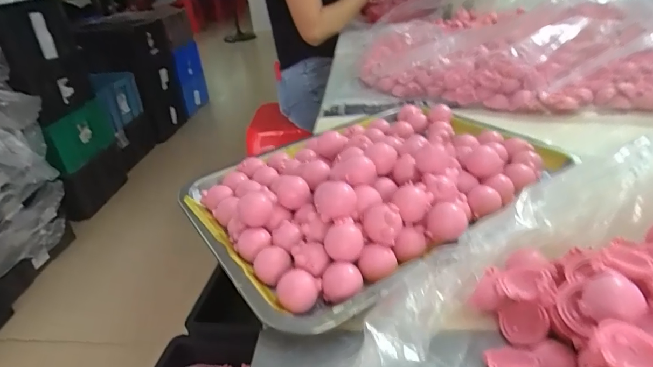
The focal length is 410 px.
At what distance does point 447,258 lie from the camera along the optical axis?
0.28 m

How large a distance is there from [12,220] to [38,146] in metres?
0.26

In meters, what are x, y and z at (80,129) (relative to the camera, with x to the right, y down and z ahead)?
(-1.025, -0.225, 1.715)

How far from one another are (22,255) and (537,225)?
1674 mm

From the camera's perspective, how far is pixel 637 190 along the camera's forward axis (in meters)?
0.29

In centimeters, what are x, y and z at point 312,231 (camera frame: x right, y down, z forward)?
(-1.1, 3.9, 33.0)

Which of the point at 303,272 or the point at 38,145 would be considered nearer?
the point at 303,272

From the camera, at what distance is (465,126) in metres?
0.52

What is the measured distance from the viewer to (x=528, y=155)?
0.42m

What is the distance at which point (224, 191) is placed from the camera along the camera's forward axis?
0.41 metres

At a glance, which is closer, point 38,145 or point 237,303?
point 237,303

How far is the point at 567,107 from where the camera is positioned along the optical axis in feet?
1.82

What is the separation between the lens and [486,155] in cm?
38.2

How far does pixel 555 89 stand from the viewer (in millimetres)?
558

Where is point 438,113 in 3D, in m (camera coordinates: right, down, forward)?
(0.139, -0.087, 0.513)

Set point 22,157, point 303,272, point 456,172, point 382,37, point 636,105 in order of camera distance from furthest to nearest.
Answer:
point 22,157, point 382,37, point 636,105, point 456,172, point 303,272

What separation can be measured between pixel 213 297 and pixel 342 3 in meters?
0.91

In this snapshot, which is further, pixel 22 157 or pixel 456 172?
pixel 22 157

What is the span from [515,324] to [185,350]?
0.87 m

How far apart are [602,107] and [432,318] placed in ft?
1.54

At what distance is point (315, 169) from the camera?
1.301 feet

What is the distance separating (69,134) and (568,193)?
184.1cm

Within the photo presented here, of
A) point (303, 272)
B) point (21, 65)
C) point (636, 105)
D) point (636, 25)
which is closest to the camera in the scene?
point (303, 272)
